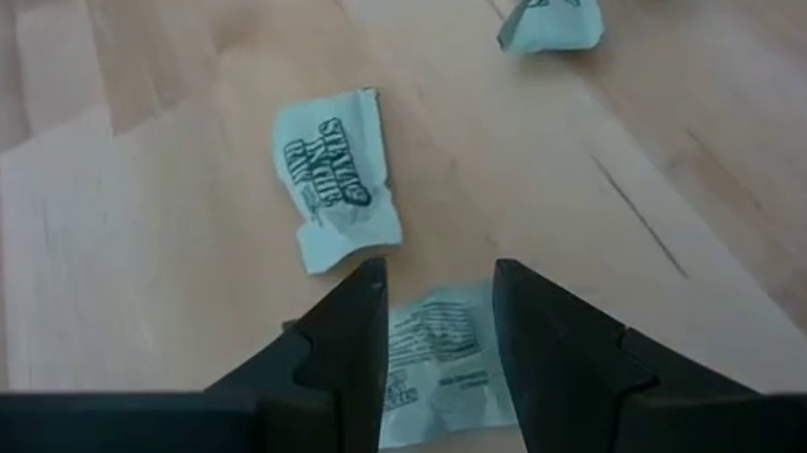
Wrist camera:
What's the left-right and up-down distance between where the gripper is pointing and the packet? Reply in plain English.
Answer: Shift it 0.0 in left and 0.8 in down.
